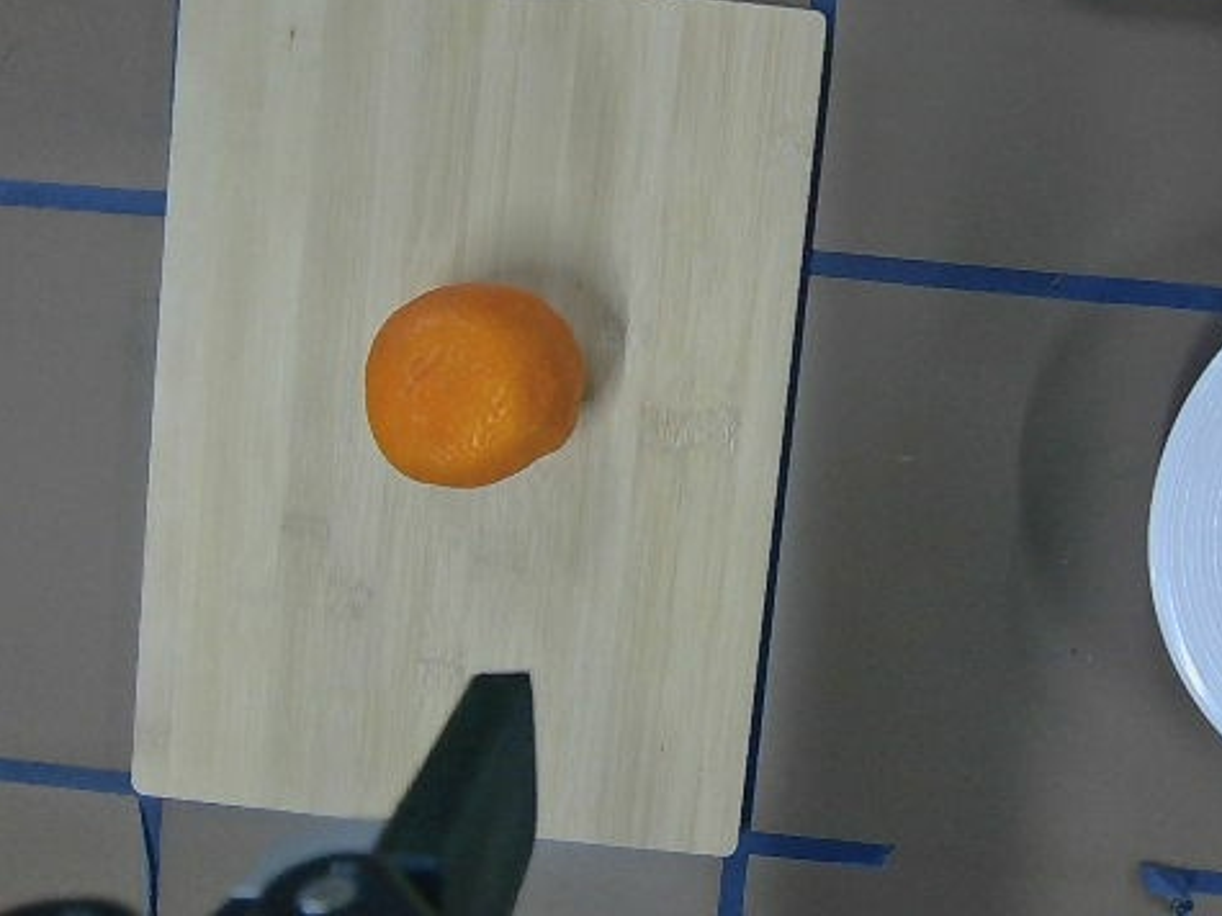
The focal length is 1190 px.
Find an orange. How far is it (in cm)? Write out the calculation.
Position in the image: (474, 384)
Opposite edges: (366, 385), (587, 385)
Apparent size = 587 - 366 = 221 px
True size ≈ 7.7 cm
Distance from the camera = focal length × true size / apparent size = 1190 × 7.7 / 221 = 41.5 cm
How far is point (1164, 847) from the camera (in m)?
0.491
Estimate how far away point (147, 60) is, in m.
0.460
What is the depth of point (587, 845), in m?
0.490
